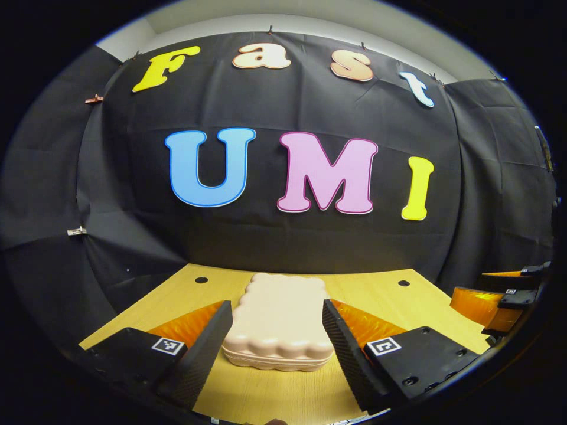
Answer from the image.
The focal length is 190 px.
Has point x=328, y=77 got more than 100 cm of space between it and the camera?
No.
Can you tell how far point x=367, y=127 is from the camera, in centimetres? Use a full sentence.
The distance from the camera to point x=367, y=127 is 60 cm.
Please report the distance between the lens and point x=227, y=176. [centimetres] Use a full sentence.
From the viewpoint of this photo, point x=227, y=176 is 62 cm away.
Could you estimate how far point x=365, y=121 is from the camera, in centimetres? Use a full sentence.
The range from the camera to point x=365, y=121 is 59 cm.
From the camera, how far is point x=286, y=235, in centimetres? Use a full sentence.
The estimated depth of point x=286, y=235 from the camera is 69 cm.
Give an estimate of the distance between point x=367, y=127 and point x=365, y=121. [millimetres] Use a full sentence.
Point x=367, y=127 and point x=365, y=121 are 25 mm apart.
